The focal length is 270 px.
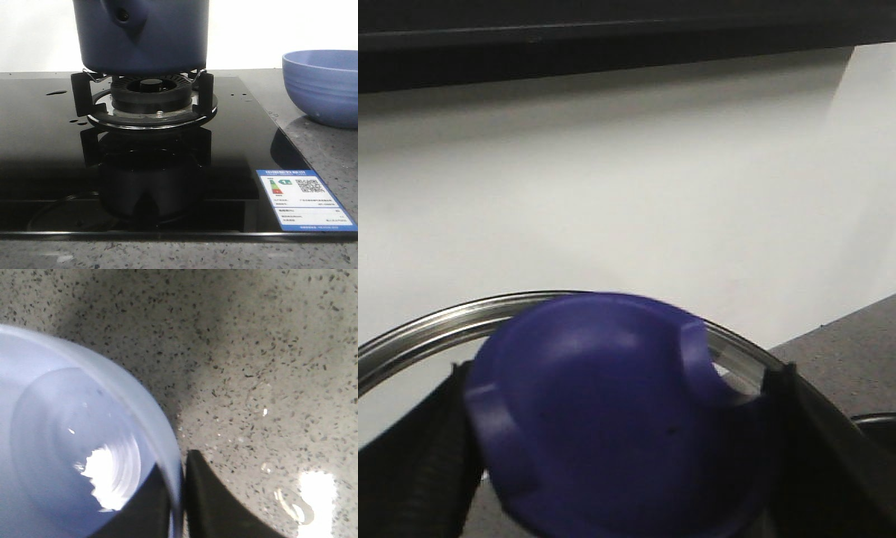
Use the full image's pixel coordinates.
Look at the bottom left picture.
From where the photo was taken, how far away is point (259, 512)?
0.541 feet

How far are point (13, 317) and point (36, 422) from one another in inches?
2.97

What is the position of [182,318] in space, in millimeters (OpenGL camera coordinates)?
(1, 44, -154)

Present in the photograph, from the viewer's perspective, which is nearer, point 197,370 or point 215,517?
point 215,517

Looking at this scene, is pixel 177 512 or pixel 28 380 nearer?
pixel 177 512

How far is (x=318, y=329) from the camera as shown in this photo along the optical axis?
5.53 inches

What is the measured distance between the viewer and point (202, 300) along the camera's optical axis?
0.150 meters

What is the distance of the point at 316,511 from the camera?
6.17 inches

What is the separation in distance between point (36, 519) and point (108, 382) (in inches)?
3.68

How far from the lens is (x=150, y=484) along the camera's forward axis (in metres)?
0.087

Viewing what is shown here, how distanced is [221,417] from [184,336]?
0.052 meters

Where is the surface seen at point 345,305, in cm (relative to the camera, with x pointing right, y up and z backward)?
(8.1, 4.5, -13.6)

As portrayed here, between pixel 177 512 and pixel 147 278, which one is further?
pixel 147 278

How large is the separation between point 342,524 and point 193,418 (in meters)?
0.103

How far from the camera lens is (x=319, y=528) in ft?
0.519

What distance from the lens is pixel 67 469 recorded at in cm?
15.8

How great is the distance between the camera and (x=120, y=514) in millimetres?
71
